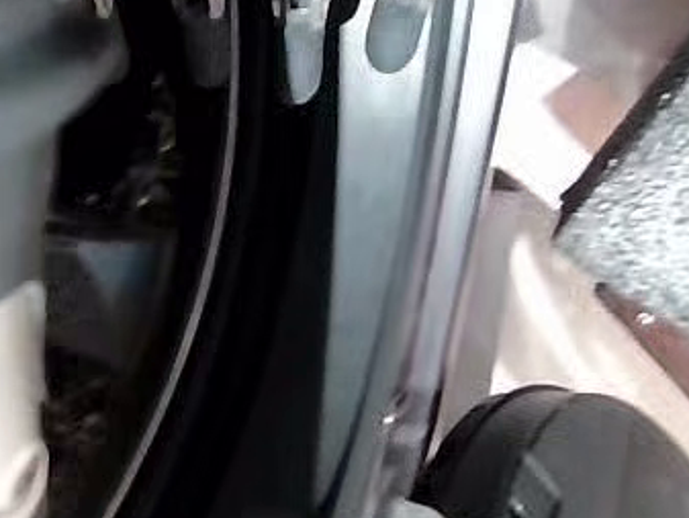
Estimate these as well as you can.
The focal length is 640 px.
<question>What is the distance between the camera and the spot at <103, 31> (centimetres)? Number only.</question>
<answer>6.3</answer>
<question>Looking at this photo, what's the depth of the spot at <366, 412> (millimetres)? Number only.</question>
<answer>188</answer>
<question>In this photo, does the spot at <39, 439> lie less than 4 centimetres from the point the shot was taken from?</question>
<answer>nope</answer>
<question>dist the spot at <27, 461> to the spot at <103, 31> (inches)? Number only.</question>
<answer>2.1</answer>
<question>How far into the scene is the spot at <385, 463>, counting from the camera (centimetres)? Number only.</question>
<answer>19.9</answer>
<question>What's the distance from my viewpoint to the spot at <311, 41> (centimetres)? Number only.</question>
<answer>14.2</answer>
